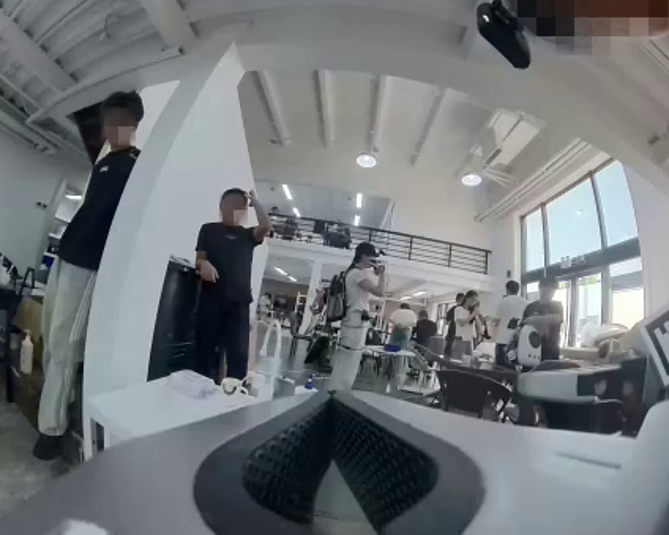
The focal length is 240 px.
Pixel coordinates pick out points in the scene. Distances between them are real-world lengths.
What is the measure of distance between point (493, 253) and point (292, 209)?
6.352m

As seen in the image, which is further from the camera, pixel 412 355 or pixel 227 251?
pixel 412 355

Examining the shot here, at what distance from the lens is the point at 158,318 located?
1261 millimetres

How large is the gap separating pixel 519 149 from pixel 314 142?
18.572 ft

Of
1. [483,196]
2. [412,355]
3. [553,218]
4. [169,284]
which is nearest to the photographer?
[169,284]

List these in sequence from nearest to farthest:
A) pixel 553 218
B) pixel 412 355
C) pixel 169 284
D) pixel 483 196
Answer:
pixel 169 284 → pixel 412 355 → pixel 553 218 → pixel 483 196

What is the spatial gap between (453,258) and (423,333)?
366.4cm

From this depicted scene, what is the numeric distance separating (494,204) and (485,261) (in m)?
1.696

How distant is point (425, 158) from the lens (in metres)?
6.554

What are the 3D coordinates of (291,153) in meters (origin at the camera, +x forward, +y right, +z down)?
(6.983, -1.337, -3.538)

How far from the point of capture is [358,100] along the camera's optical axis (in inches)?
211.21

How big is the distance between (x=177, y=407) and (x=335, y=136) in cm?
752.6

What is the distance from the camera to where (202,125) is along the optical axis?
1.084m

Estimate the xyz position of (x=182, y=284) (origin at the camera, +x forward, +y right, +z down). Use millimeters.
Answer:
(1431, -1017, 109)

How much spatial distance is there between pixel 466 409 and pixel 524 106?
77.56 inches

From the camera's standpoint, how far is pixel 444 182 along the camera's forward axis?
22.314ft

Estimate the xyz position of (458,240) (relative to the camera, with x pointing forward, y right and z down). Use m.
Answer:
(6.722, 3.731, -0.835)

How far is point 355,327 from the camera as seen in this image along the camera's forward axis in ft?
6.396

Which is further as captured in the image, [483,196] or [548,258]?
[483,196]

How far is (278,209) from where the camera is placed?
737.9 centimetres

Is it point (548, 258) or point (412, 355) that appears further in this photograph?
point (548, 258)

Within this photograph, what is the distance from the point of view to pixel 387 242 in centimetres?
682.9

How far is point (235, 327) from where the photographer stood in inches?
58.14
